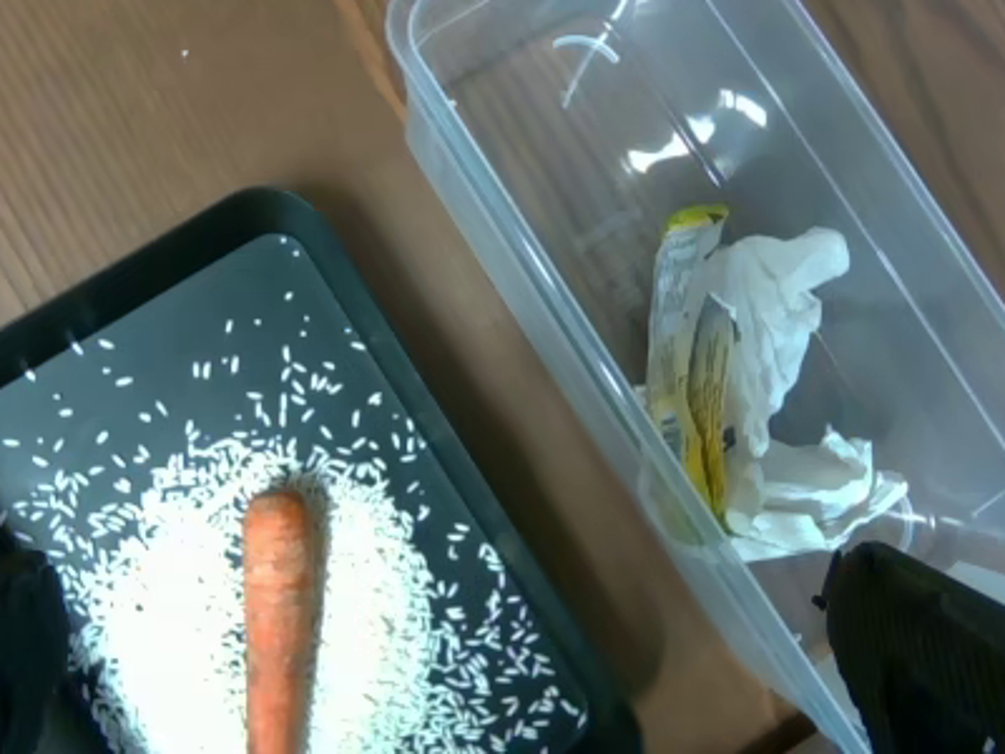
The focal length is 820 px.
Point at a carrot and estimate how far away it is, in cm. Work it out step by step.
Pixel: (280, 569)
Edges: (247, 622), (315, 622)
Apparent span = 315 - 247 = 68 px
Real span ≈ 2.6 cm
Distance from the camera = focal length · real span / apparent span = 820 · 2.6 / 68 = 31.4 cm
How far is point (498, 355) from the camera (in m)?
0.357
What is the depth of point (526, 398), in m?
0.356
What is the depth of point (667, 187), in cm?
37.3
